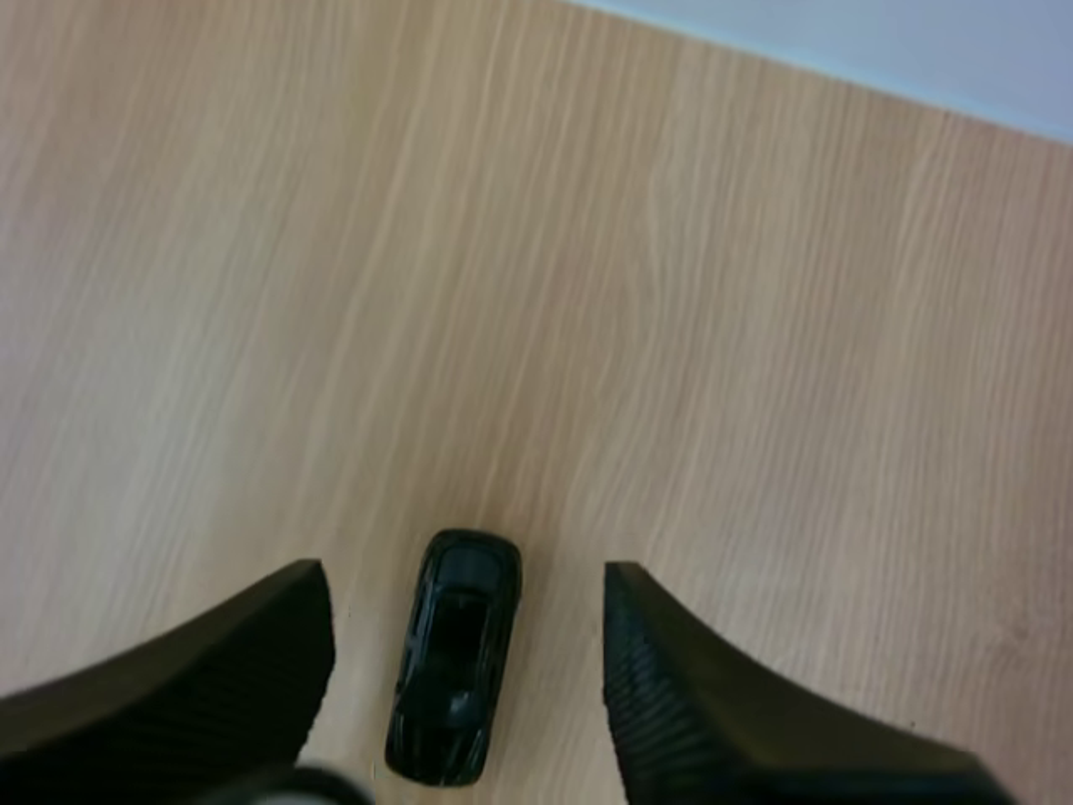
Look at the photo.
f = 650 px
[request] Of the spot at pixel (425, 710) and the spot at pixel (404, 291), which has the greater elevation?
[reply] The spot at pixel (425, 710).
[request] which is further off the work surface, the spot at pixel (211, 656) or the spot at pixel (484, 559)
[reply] The spot at pixel (211, 656).
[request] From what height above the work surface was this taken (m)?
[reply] 0.19 metres.
